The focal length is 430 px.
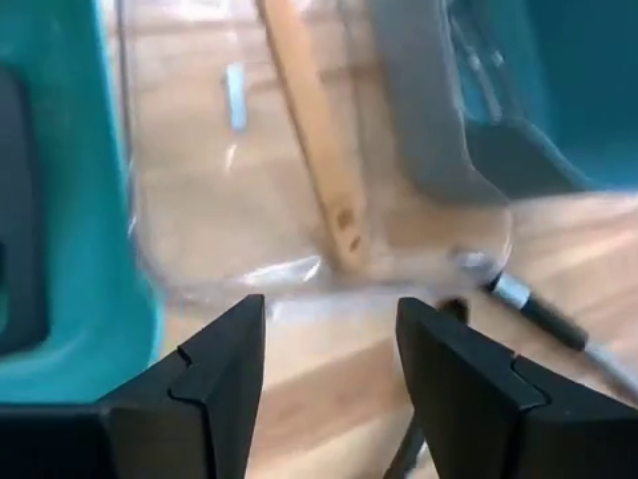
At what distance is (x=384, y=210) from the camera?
30.8 cm

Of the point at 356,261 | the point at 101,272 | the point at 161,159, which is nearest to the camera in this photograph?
the point at 101,272

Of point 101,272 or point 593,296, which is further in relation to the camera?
point 593,296

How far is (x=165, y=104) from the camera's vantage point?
0.827 ft

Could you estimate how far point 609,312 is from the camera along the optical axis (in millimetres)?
391

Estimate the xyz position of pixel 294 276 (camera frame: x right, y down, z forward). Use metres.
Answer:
(-0.016, 0.023, 0.273)

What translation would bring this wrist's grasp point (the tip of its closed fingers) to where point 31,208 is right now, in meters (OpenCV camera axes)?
(-0.132, -0.034, 0.073)

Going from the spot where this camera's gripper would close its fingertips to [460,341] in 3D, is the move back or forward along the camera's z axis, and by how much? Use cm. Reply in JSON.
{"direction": "back", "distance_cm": 3.0}

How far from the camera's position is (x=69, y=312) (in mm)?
204

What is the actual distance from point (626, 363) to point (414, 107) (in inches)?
11.94

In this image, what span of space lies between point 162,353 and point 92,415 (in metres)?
0.22

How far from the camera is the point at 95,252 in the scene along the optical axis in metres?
0.21

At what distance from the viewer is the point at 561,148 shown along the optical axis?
370mm

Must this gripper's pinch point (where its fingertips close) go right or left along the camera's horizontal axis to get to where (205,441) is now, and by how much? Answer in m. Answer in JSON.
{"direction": "left", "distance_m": 0.018}

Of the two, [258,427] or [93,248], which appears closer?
[93,248]

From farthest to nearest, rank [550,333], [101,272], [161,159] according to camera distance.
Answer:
[550,333], [161,159], [101,272]

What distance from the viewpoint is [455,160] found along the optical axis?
25.8cm

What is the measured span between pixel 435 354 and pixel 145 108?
0.23 metres

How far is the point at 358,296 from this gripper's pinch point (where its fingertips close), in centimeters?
18.2

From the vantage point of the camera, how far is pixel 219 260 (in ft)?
0.83

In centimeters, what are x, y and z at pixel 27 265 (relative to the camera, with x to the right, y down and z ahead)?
(-13.3, 1.2, 18.7)

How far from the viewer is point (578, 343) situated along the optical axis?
34.5 cm

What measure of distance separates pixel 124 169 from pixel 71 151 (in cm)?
2.9

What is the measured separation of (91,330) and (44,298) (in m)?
0.03

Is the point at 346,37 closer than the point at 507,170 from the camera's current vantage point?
No

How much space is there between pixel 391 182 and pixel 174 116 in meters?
0.15

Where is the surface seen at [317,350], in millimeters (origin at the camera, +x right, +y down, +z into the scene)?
(-2, 70, 273)
